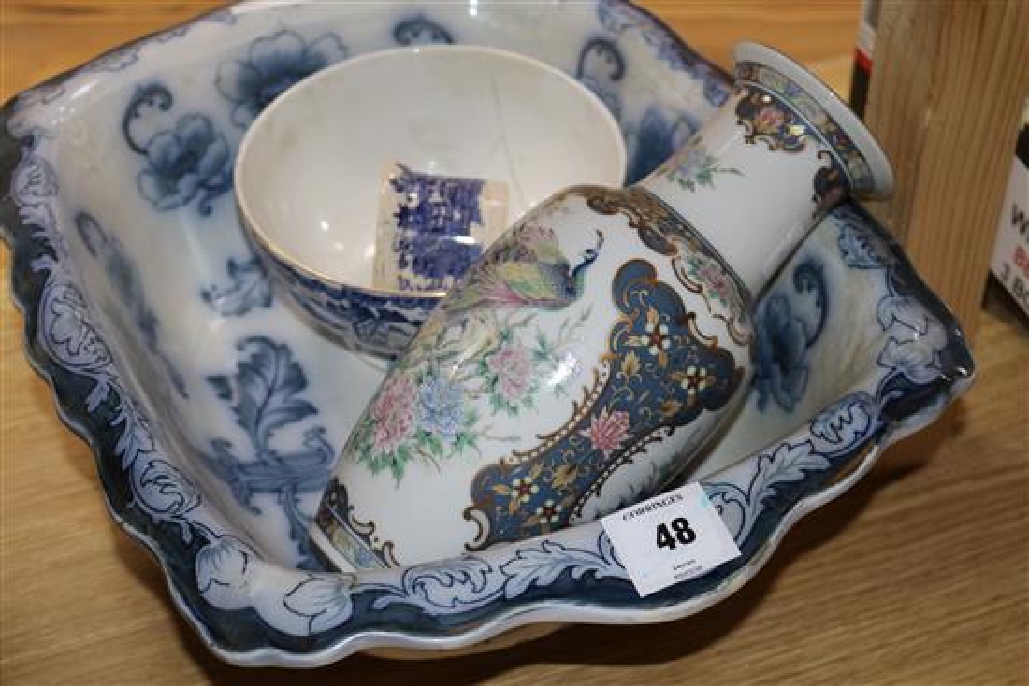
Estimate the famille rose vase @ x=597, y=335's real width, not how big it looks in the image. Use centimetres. ~10.0 cm
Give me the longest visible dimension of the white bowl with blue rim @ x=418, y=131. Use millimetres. ~156 mm
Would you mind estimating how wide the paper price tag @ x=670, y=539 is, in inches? ~1.5 in
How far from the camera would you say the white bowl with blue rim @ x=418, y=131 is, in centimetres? ~98.3 cm
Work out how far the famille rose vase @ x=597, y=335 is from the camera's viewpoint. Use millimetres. ~773 mm
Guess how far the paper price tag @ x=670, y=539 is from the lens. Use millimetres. ~726 mm
